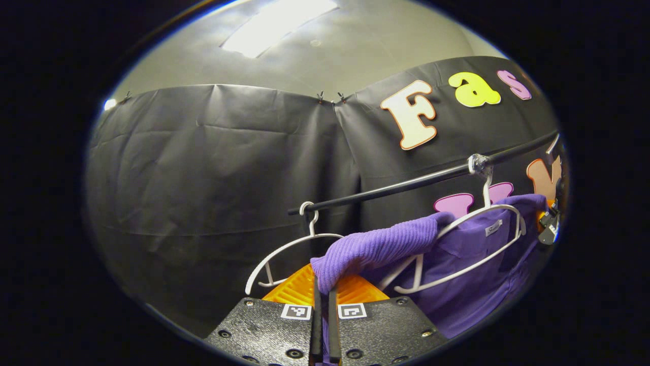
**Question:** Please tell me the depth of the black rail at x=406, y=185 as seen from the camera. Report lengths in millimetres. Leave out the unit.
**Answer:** 225

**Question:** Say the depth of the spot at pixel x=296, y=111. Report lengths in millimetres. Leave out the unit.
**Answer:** 653

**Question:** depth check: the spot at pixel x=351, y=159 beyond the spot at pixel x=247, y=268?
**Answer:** Yep.

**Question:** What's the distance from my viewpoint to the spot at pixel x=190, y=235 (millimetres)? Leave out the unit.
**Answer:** 287

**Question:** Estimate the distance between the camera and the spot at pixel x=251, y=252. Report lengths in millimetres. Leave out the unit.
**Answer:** 374

